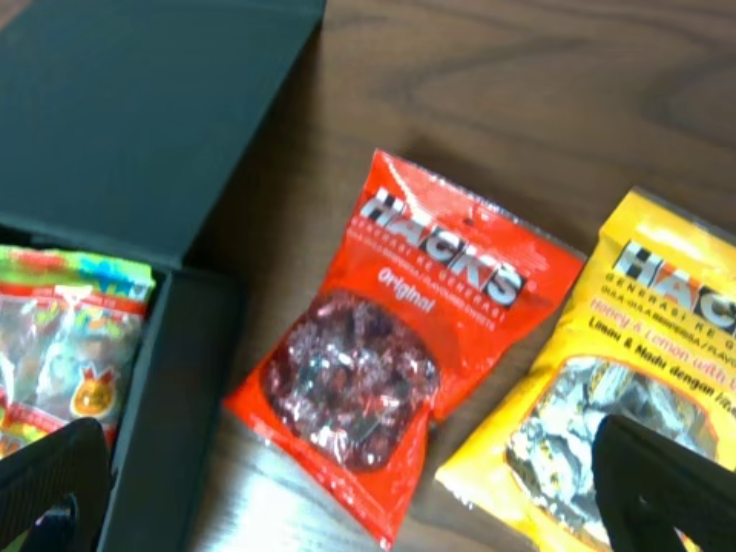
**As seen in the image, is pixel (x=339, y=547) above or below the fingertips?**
below

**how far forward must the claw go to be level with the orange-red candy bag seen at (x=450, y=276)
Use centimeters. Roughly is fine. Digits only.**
15

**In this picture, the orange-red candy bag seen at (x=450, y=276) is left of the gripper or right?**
right

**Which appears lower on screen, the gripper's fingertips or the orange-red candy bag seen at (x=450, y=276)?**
the gripper's fingertips

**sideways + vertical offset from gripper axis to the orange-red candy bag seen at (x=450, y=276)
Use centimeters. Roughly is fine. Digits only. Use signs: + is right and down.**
5, 3

